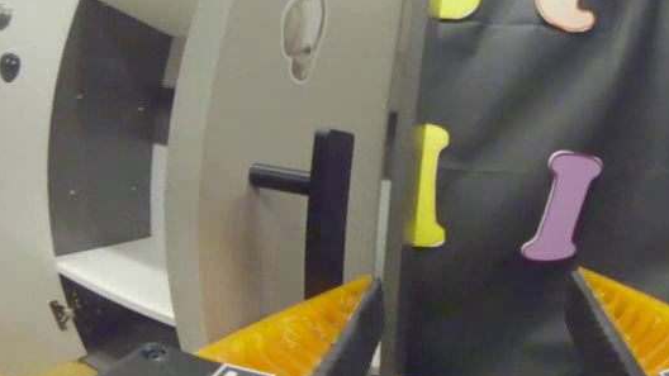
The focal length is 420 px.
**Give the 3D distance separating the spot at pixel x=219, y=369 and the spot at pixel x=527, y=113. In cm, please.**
94.3 centimetres

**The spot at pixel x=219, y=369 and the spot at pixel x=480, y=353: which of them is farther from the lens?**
the spot at pixel x=480, y=353

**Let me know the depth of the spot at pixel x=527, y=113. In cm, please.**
86.0 centimetres

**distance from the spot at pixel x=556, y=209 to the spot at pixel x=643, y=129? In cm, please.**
33.3 centimetres

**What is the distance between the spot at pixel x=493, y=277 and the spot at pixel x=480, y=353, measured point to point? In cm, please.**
28.3 centimetres

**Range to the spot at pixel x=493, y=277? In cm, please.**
94.6 centimetres

